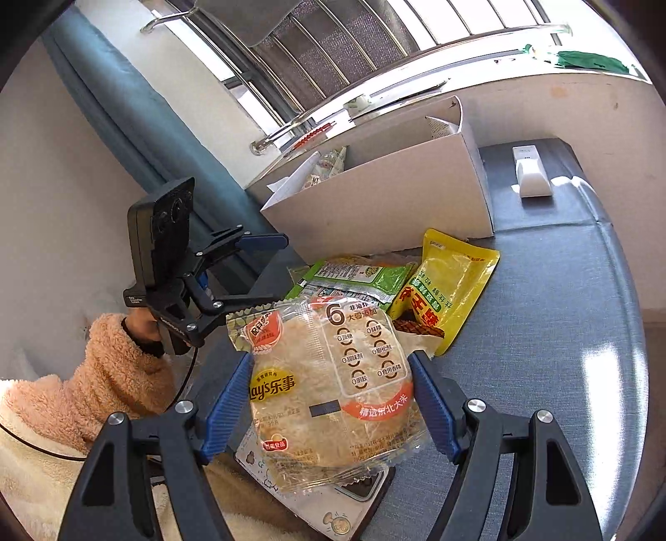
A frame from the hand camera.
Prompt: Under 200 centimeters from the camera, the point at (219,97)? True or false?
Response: true

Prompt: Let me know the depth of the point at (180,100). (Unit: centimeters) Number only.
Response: 61.7

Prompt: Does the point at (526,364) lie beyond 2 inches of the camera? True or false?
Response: true

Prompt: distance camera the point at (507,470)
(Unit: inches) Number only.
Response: 4.0

